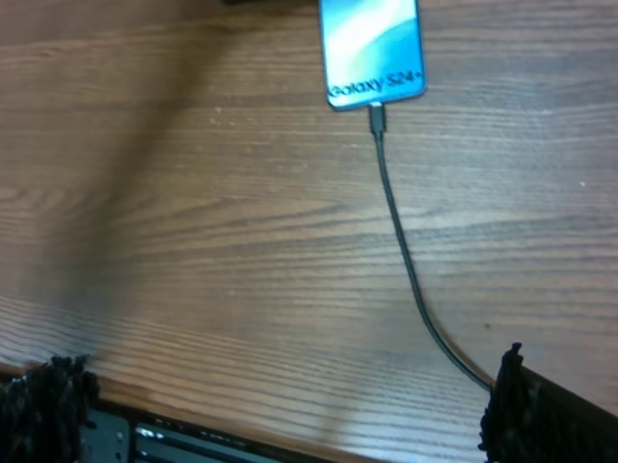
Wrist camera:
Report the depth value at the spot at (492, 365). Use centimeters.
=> 29.9
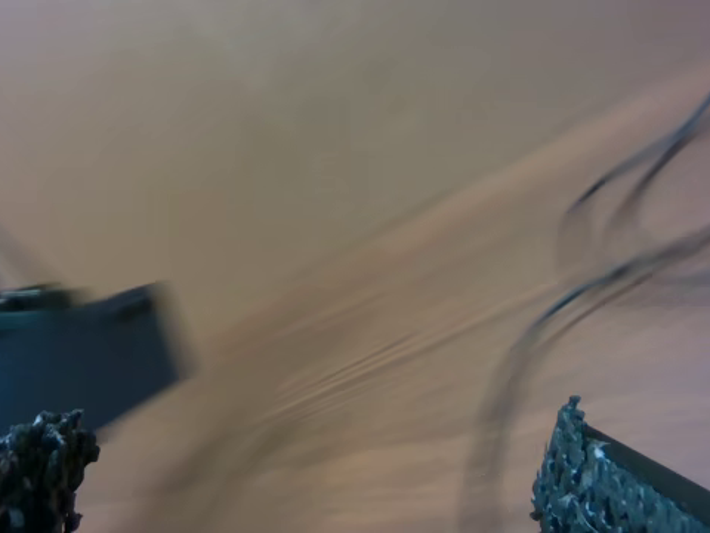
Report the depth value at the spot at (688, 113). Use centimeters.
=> 44.2
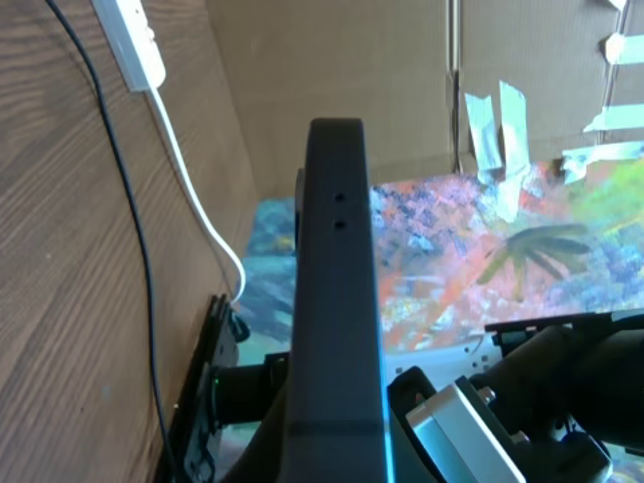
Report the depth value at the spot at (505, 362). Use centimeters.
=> 25.8
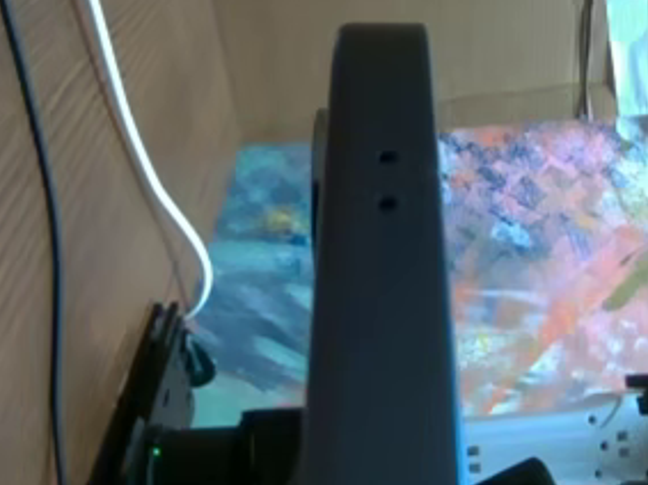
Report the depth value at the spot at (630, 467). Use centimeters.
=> 47.3
